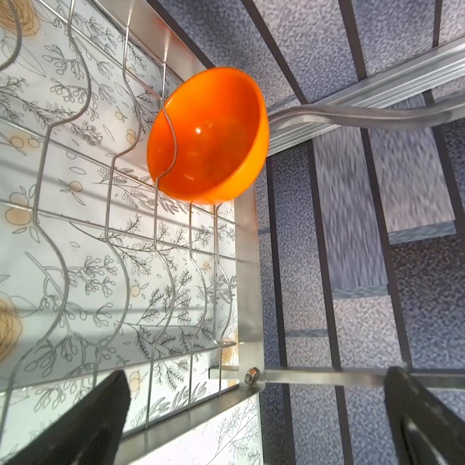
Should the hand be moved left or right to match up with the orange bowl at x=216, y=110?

left

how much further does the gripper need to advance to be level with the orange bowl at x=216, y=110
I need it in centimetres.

20.1

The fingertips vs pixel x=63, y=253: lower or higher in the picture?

lower

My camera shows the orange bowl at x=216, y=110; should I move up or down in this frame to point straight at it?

up

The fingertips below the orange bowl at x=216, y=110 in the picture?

yes

